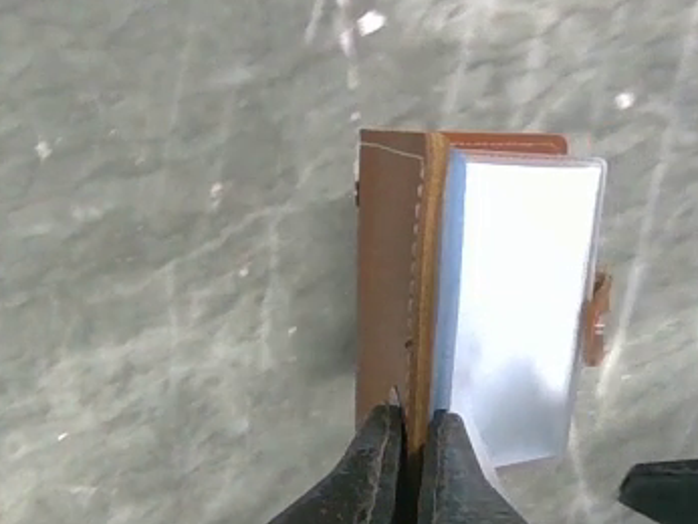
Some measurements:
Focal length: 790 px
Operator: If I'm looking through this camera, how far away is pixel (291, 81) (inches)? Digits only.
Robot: 9.9
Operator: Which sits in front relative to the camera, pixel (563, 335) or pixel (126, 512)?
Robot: pixel (563, 335)
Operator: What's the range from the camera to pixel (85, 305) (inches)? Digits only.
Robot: 9.2
